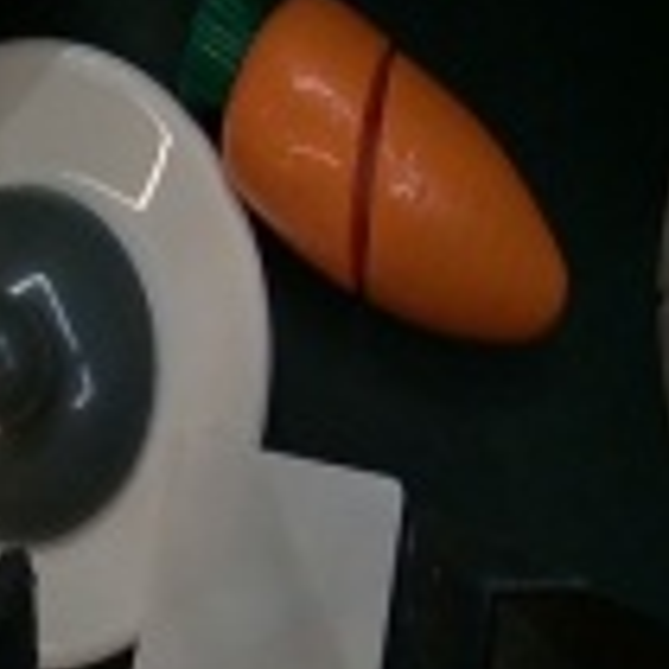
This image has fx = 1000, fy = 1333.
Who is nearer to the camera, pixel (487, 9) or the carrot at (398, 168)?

the carrot at (398, 168)

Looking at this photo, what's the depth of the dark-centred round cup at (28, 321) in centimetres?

19.9 centimetres

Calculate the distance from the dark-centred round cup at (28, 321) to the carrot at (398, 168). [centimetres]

7.7 centimetres

